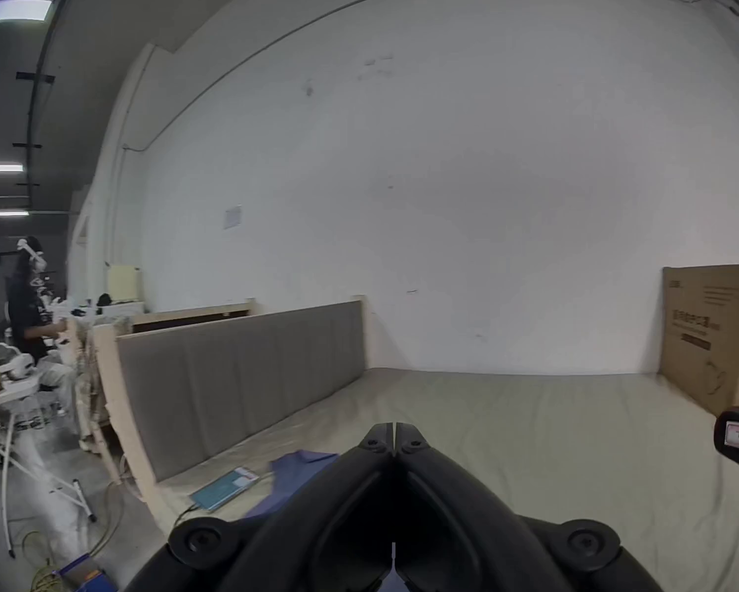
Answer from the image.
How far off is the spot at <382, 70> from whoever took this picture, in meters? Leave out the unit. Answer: 1.369
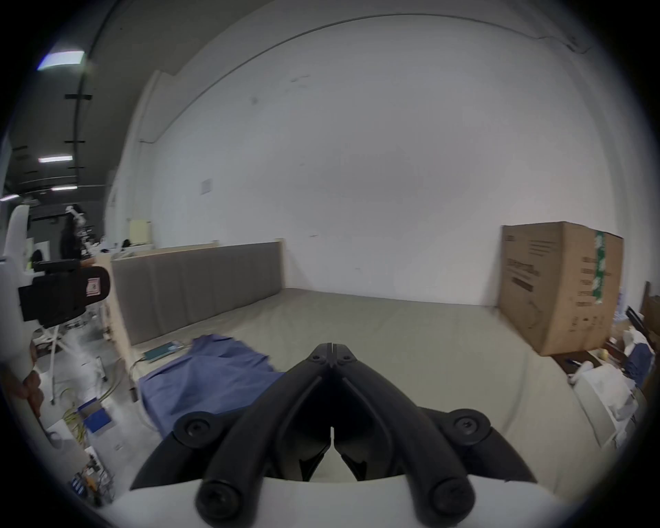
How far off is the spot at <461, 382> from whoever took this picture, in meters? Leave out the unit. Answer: 0.404
